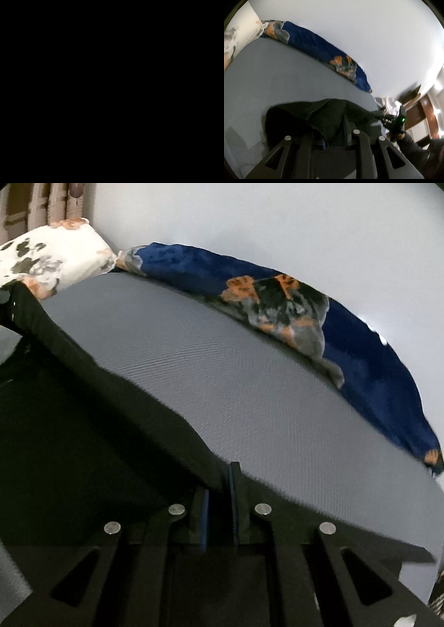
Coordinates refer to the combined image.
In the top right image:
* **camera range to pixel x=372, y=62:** 0.619 meters
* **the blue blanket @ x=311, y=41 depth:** 0.327 meters
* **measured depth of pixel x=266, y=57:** 0.199 meters
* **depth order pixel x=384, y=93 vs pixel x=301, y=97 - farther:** pixel x=384, y=93
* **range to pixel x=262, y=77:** 0.167 meters
